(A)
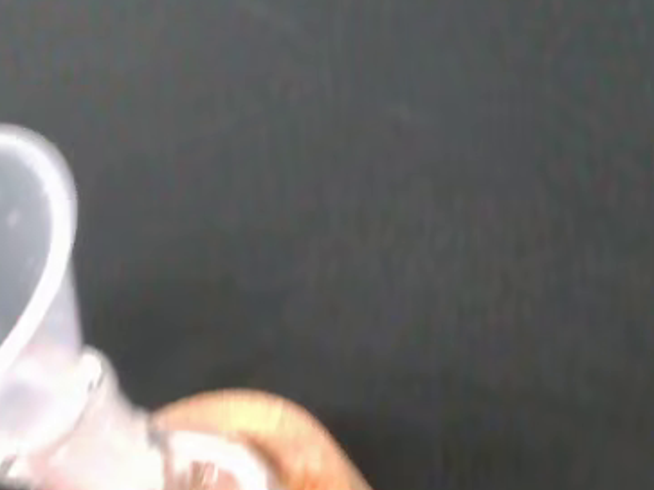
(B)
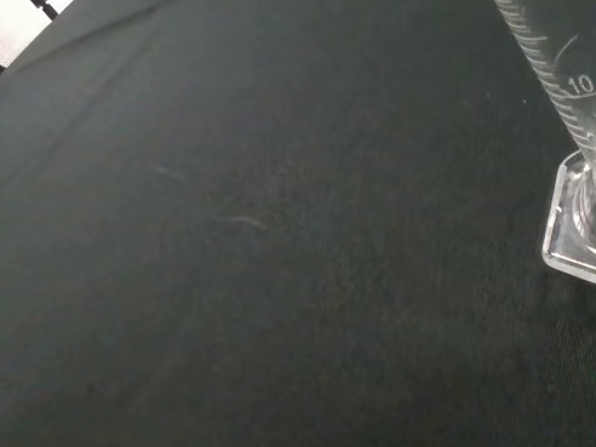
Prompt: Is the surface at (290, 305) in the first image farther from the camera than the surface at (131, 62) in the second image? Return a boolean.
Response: False

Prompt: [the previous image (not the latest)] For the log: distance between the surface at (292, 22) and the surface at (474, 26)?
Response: 7.5 centimeters

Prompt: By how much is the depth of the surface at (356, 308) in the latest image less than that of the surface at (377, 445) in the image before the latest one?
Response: 7.4 centimeters

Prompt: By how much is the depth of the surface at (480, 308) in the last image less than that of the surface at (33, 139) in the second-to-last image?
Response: 24.3 centimeters

